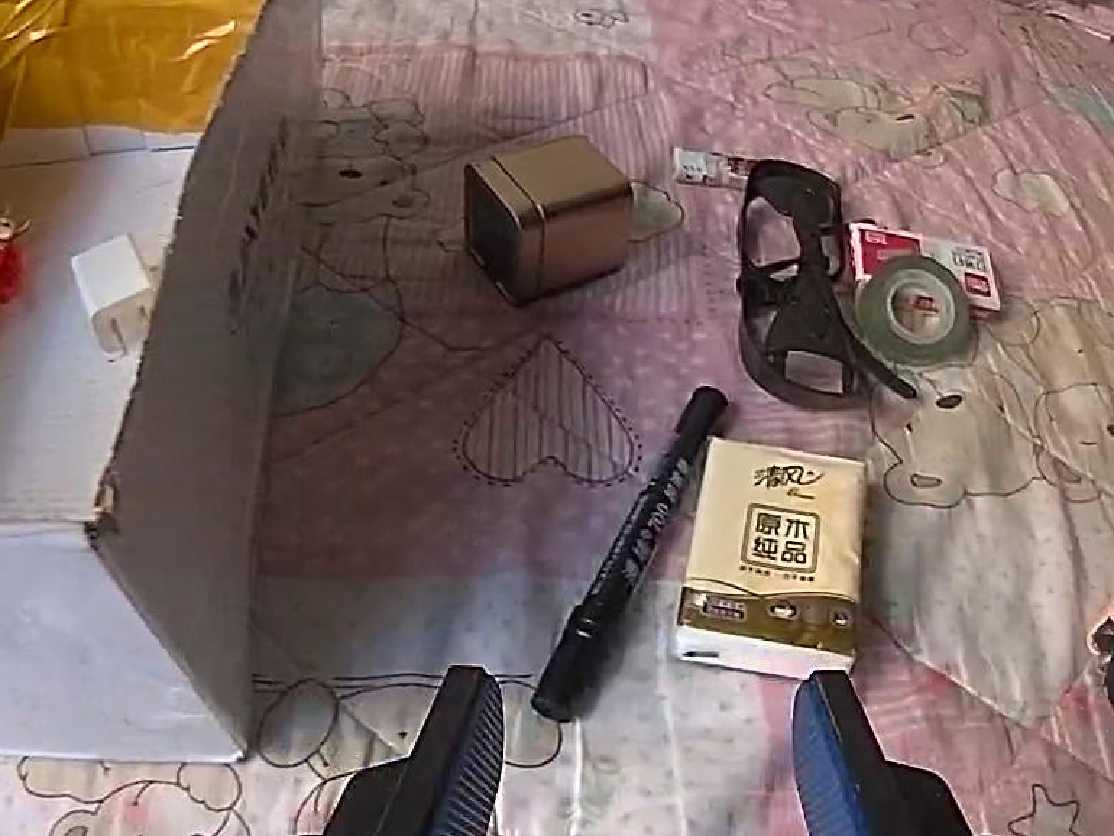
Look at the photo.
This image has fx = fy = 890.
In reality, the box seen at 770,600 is 53 millimeters wide.
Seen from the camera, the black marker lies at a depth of 257 millimeters.
